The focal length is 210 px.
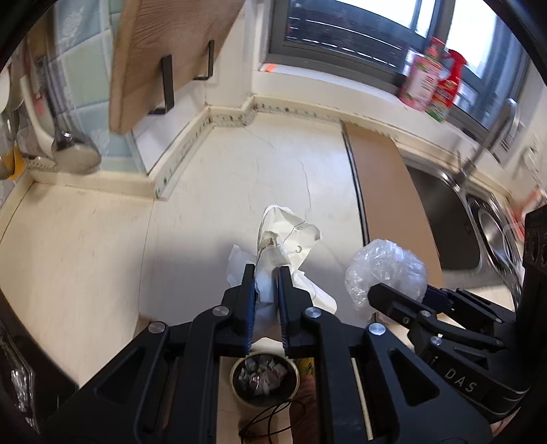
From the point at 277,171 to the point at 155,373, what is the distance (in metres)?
0.361

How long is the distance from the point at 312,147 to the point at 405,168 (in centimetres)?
24.1

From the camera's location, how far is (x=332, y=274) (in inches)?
10.64

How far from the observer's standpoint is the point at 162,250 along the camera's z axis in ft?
0.861

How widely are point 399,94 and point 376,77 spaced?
9.8 centimetres

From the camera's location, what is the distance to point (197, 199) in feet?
1.061

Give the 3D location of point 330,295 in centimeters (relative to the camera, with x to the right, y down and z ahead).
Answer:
(7.7, 9.9, 25.2)

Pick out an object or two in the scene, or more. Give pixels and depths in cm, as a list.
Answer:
- crumpled paper (287, 239): 18.2 cm

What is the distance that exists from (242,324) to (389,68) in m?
0.836

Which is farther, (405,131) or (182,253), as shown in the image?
(405,131)

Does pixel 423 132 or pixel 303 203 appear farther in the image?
pixel 423 132

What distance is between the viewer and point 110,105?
149 mm

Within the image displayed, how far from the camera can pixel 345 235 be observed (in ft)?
1.019

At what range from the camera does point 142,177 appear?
0.299 meters

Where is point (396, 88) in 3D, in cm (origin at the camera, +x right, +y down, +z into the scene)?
(43.9, -45.3, 54.3)

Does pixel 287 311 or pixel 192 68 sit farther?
pixel 192 68

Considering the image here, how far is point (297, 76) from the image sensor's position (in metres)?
0.470

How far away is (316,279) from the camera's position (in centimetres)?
26.4
